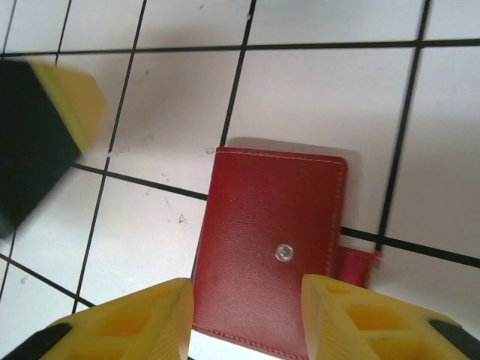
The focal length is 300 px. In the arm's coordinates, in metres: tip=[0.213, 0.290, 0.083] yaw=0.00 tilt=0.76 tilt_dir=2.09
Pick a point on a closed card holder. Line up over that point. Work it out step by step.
Closed card holder: at (270, 247)
Spot straight below the gripper: (298, 271)
Error right in the picture ≈ -0.014 m
Error up in the picture ≈ 0.011 m
Picture right, in the arm's axes = (cos(yaw), sin(yaw)) = (cos(0.00), sin(0.00)) = (1.000, 0.000)
Picture up, in the arm's axes = (-sin(yaw), cos(yaw)) = (0.000, 1.000)
Move = error right * picture right + error up * picture up = -0.014 * (1.000, 0.000) + 0.011 * (0.000, 1.000) = (-0.014, 0.011) m
Goal = tip + move = (0.213, 0.290) + (-0.014, 0.011) = (0.199, 0.301) m
Length of the move = sqrt((-0.014)^2 + 0.011^2) = 0.018 m
Lined up to begin with (within 0.02 m)? 0.018 < 0.02, so yes
